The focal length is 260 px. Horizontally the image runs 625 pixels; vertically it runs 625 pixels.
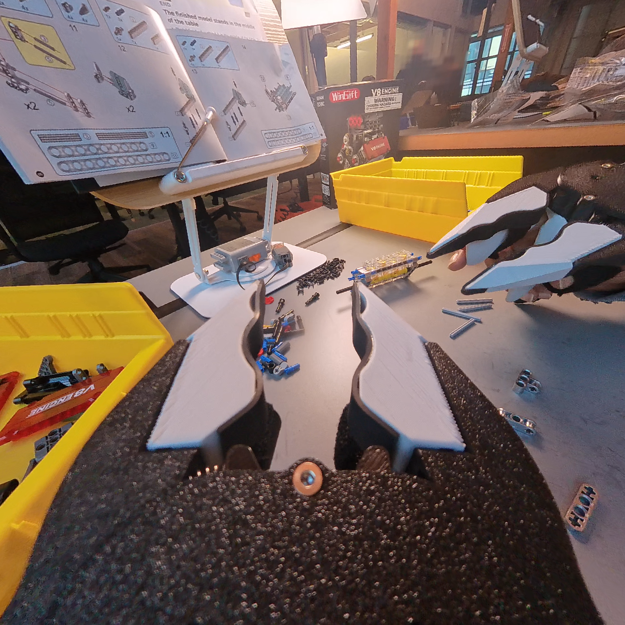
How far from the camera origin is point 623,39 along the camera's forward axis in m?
0.463

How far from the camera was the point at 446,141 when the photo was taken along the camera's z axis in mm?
615

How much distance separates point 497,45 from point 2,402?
6450 millimetres

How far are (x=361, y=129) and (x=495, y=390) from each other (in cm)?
63.6

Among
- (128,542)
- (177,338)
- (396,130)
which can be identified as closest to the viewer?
(128,542)

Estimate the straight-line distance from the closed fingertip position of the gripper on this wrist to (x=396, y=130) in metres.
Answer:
0.688

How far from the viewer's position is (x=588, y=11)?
13.183 feet

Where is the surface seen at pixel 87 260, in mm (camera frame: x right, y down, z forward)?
(-1386, -318, 1615)

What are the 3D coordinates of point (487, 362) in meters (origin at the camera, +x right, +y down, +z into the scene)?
(0.160, 0.045, 0.240)

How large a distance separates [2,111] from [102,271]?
1.920 metres

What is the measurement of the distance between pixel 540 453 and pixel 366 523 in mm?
200

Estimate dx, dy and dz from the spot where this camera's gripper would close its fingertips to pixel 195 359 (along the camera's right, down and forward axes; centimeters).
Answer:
(-3.8, 3.0, -6.7)

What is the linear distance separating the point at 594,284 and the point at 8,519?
37.6 centimetres

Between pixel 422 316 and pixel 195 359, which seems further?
pixel 422 316

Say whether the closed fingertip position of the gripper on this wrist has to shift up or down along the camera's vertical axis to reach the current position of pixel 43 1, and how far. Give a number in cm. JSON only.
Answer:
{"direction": "up", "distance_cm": 19.9}

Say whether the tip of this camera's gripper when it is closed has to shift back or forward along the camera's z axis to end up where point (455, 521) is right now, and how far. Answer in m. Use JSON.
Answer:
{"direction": "back", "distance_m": 0.106}

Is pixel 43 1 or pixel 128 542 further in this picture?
pixel 43 1

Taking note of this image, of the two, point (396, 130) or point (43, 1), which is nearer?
point (43, 1)

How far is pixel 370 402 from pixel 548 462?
18.3 cm

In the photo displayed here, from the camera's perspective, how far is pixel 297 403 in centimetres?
22.6

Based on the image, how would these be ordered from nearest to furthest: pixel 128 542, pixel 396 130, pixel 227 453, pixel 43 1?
1. pixel 128 542
2. pixel 227 453
3. pixel 43 1
4. pixel 396 130

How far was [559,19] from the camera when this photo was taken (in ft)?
13.540

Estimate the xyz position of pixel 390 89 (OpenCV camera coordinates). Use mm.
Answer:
(176, -503, 590)

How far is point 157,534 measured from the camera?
0.146 feet

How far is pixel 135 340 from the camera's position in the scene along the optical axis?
23.8cm

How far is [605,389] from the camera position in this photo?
20.7 centimetres

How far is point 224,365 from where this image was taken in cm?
8.3
